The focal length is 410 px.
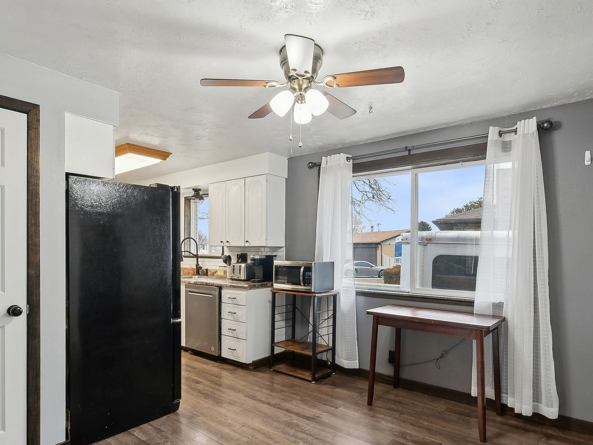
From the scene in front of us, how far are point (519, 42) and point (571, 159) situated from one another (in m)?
1.30

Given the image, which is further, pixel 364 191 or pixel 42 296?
pixel 364 191

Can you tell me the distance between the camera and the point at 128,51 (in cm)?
235

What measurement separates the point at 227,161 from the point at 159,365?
2849mm

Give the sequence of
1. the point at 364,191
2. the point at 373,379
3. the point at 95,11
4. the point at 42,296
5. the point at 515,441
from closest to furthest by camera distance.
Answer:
the point at 95,11 < the point at 42,296 < the point at 515,441 < the point at 373,379 < the point at 364,191

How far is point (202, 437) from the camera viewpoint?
2.66 m

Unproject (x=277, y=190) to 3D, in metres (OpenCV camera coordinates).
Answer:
(-0.24, -0.35, 4.84)

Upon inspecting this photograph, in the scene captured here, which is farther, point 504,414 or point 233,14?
point 504,414

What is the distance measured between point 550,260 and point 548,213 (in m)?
0.36

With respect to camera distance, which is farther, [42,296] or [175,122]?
[175,122]

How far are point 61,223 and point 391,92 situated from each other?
2.34 meters

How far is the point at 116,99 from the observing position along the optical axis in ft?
9.54

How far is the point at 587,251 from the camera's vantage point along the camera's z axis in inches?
121

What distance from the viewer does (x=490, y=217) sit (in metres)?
3.39

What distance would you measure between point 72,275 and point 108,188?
24.6 inches

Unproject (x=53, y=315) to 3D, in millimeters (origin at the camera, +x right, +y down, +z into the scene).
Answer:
(-1483, 574, 2382)

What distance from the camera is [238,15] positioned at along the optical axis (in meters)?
2.02

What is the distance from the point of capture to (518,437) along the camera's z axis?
9.26 ft

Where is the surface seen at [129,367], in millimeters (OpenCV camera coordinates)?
(-1179, 1033, 2748)

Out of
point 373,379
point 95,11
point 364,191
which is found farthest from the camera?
point 364,191

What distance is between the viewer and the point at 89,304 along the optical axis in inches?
101

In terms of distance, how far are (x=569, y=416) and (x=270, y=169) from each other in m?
3.52

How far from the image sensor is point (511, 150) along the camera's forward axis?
3.38m
